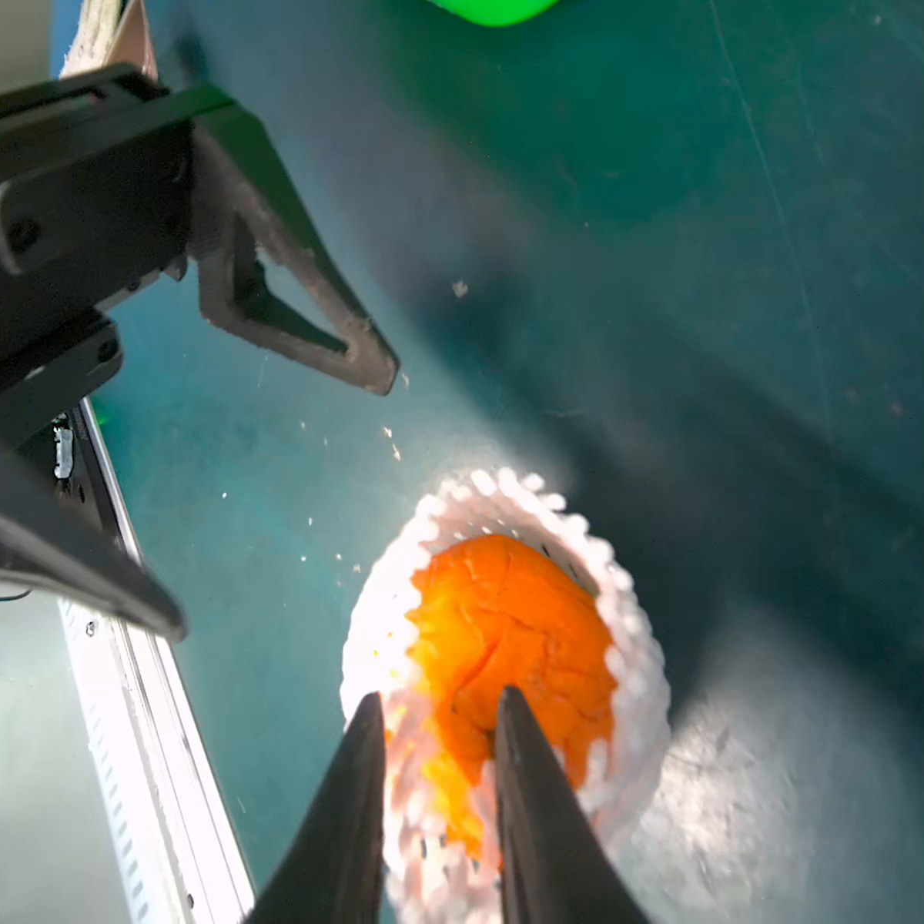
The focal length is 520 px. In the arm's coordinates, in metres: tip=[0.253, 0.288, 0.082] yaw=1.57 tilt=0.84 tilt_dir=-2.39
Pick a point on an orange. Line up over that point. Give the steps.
Orange: pixel (508, 624)
Going straight down, the gripper lands at: (483, 702)
Error right in the picture ≈ 0.001 m
Error up in the picture ≈ 0.014 m
Picture right, in the arm's axes = (cos(yaw), sin(yaw)) = (cos(1.57), sin(1.57)) = (0.001, 1.000)
Picture up, in the arm's axes = (-sin(yaw), cos(yaw)) = (-1.000, 0.001)
Move = error right × picture right + error up × picture up = 0.001 × (0.001, 1.000) + 0.014 × (-1.000, 0.001) = (-0.014, 0.001) m
Target = tip + move = (0.253, 0.288) + (-0.014, 0.001) = (0.239, 0.289) m
Distance to move = √((-0.014)² + 0.001²) = 0.014 m
Lined up already (within 0.02 m)? 0.014 < 0.02, so yes
